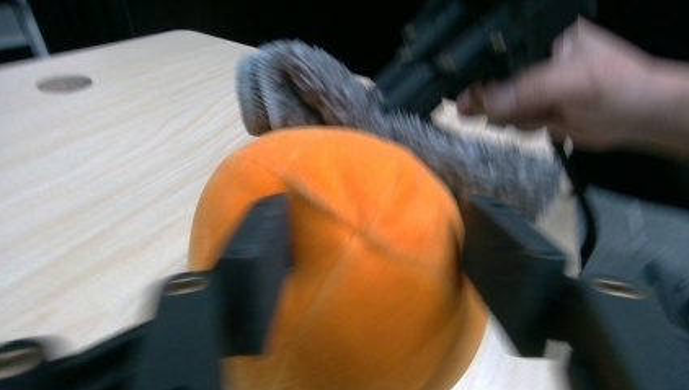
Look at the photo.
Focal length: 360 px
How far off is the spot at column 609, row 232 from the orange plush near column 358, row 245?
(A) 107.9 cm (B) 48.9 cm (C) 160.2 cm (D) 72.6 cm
(C)

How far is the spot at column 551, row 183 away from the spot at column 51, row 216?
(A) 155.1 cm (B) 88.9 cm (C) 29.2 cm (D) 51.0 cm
(C)

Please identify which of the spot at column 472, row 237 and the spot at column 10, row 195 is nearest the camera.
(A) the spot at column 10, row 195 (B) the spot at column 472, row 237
(B)

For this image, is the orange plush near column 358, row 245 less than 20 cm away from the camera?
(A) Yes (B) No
(A)

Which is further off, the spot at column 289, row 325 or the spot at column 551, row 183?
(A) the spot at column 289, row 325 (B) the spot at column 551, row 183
(B)

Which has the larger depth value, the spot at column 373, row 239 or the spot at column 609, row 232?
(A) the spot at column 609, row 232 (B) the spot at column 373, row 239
(A)

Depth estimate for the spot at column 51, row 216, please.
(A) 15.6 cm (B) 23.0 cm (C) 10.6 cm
(B)

